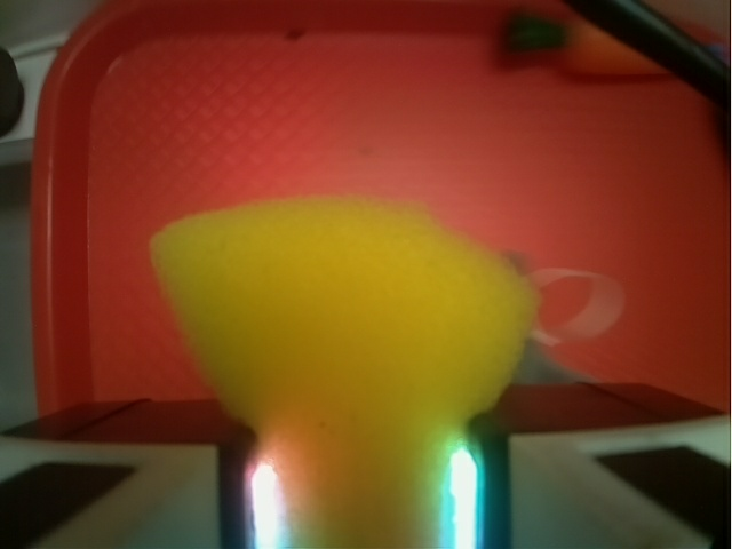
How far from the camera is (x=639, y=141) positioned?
19.1cm

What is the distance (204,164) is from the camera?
0.180 meters

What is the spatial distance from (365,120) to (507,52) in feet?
0.273

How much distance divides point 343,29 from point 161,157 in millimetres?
109

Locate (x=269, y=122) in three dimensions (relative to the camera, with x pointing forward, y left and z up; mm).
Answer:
(181, 38, 76)

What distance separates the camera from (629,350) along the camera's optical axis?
0.188m

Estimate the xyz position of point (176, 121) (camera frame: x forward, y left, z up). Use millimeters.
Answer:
(179, 83, 77)

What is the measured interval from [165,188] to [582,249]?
8.28 inches

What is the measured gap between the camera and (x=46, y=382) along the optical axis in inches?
6.36

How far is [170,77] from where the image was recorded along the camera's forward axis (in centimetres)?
17.9

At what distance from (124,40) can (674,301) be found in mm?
315

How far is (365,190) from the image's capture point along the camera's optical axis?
18.3 cm

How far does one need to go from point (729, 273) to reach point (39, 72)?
0.394 metres

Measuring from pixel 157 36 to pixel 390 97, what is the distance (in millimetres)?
120

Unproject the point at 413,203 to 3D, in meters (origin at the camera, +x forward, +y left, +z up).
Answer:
(0.184, -0.032, 0.038)

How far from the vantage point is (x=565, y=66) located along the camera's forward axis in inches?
7.23

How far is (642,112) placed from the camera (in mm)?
191

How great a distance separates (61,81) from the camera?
0.537 ft
